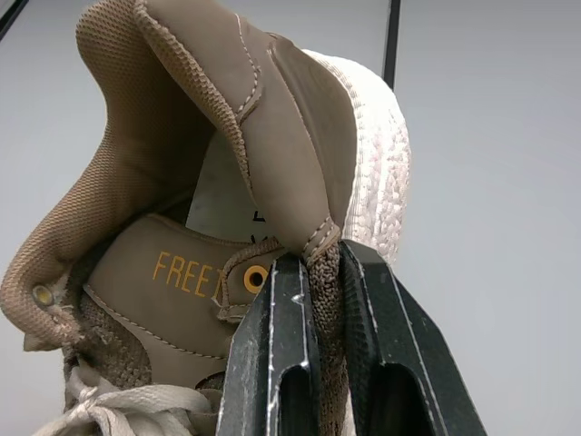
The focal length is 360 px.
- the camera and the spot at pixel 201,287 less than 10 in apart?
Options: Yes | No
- Yes
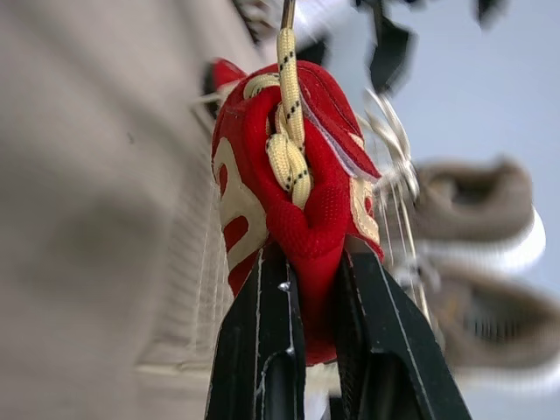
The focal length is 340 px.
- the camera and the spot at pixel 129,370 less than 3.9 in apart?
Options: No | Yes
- No
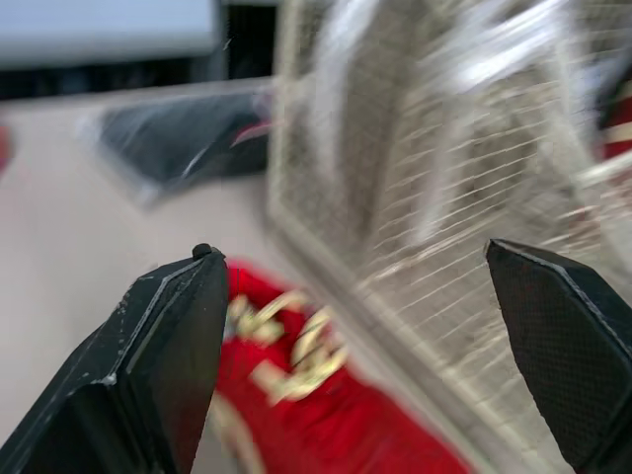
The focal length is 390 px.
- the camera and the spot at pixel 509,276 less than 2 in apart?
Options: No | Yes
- No
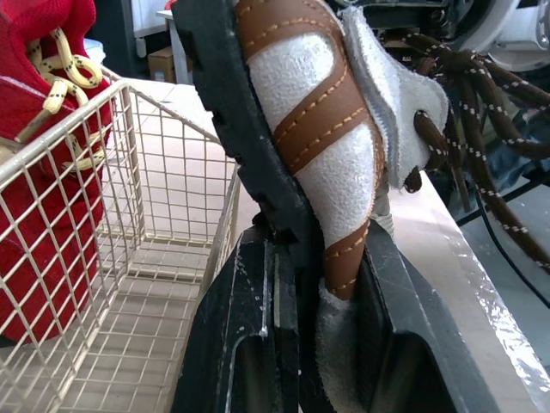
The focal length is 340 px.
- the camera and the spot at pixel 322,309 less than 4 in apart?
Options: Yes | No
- Yes
